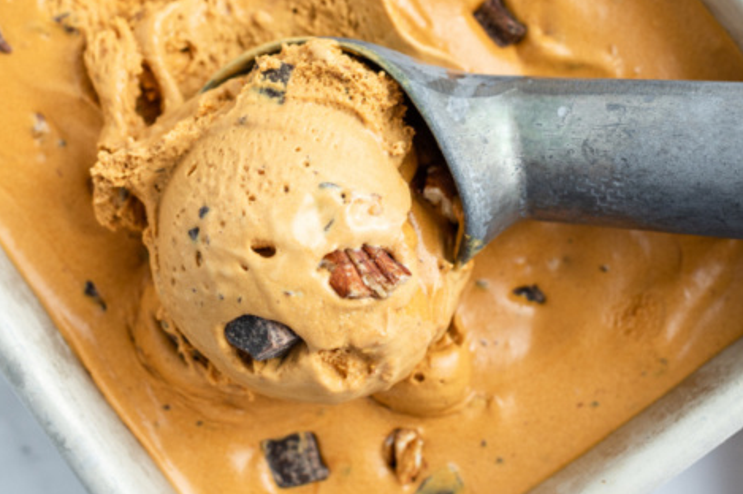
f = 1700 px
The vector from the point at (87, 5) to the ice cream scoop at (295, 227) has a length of 64mm.
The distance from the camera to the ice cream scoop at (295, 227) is 256mm.
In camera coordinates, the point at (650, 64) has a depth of 290mm.
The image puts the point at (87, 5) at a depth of 295mm.
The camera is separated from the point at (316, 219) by 257mm.
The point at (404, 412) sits 289mm from the camera.
